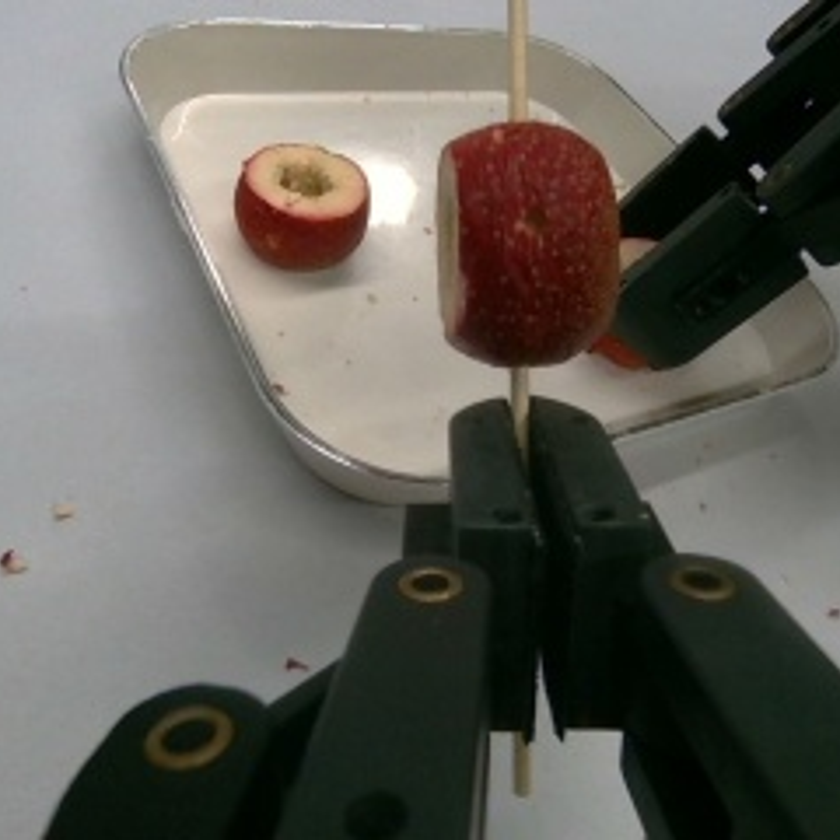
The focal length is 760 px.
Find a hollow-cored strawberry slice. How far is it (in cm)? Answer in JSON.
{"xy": [299, 204], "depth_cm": 15.9}
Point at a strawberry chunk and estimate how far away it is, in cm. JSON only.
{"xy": [530, 243], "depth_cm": 7.8}
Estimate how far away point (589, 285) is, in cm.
8.0
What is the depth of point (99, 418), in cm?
13.8
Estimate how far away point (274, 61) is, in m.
0.21
